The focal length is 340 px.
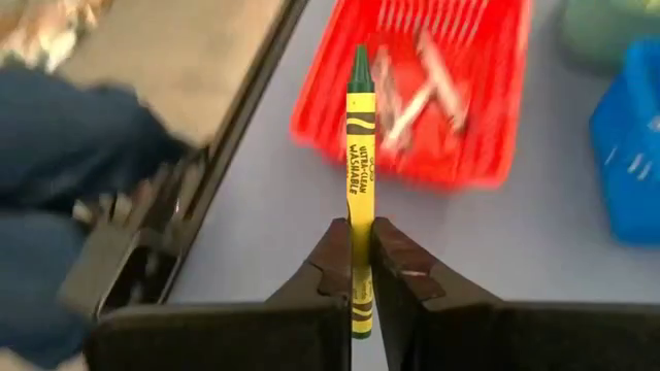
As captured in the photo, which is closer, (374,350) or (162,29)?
(374,350)

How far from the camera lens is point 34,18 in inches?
53.26

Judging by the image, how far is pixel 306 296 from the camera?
0.200 ft

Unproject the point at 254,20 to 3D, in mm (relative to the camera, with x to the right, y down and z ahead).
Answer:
(-298, -664, 1344)

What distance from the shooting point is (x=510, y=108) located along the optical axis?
6.77 inches

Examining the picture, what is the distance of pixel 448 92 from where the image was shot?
0.765ft

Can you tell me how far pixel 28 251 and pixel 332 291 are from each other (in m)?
0.503

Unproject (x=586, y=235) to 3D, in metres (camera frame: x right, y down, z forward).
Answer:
(0.156, 0.031, 0.201)

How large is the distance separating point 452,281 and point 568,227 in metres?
0.184

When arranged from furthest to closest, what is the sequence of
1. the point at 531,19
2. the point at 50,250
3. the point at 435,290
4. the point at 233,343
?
1. the point at 50,250
2. the point at 531,19
3. the point at 435,290
4. the point at 233,343

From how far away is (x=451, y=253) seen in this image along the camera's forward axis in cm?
20.4

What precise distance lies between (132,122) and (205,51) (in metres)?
0.936

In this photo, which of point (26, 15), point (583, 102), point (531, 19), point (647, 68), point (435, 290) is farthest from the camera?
point (26, 15)

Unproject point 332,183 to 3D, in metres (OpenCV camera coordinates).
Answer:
(0.003, -0.001, 0.227)

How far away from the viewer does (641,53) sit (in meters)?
0.181

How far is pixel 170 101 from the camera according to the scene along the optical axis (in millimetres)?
1240

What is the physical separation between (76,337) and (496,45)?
1.890 ft

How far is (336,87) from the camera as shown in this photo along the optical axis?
22.4 centimetres

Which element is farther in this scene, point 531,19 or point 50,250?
point 50,250

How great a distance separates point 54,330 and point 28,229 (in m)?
0.132

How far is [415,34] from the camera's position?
10.19 inches

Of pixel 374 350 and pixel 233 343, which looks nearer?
pixel 233 343

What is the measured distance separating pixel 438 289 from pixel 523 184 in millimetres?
185
